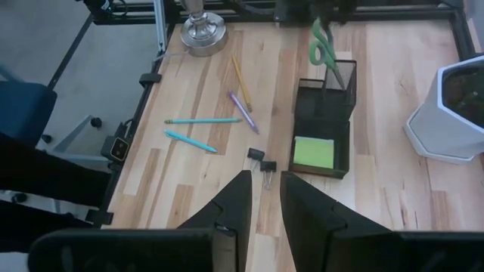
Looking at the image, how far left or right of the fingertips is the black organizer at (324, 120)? Probably 154 mm to the right.
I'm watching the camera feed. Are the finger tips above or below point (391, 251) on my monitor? The finger tips appear above point (391, 251) in the frame.
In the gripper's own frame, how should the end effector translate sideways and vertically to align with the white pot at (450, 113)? The gripper should go 293 mm to the right and 36 mm down.
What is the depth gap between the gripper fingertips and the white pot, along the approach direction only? 248 mm from the fingertips.
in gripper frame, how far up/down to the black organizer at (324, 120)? The gripper should go 85 mm down.
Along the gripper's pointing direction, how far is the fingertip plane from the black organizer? The black organizer: 377 mm.
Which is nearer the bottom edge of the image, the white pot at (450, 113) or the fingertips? The fingertips are nearer the bottom of the image than the white pot at (450, 113).
